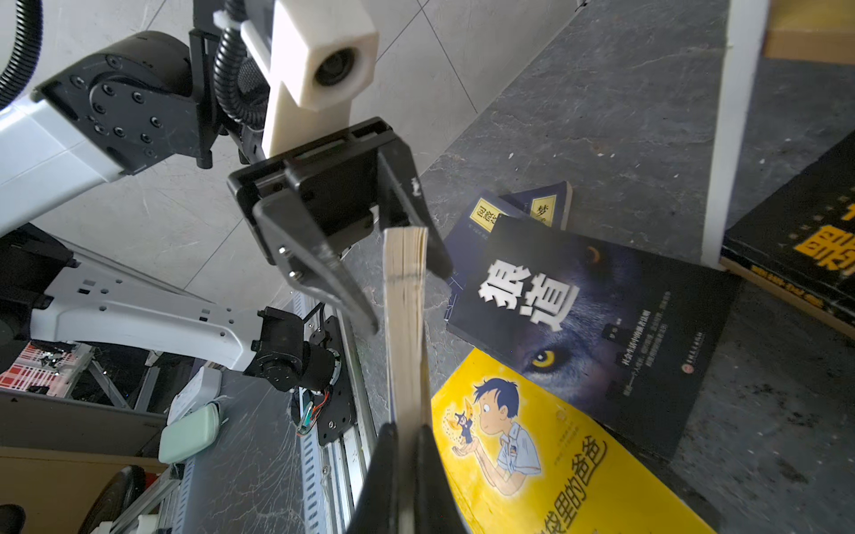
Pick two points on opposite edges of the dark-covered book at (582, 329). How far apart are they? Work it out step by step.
True size ≈ 14.4 cm
Opposite edges: (557, 395), (616, 244)
Apparent size = √((616 − 557)² + (395 − 244)²) = 162 px
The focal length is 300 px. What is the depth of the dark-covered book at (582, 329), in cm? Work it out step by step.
Depth = focal length × true size ÷ apparent size = 300 × 14.4 ÷ 162 = 26.7 cm
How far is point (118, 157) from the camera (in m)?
0.21
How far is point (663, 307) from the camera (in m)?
0.25
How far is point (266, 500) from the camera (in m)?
0.46
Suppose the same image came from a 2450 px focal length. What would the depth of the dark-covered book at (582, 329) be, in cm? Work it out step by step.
Depth = focal length × true size ÷ apparent size = 2450 × 14.4 ÷ 162 = 217.8 cm
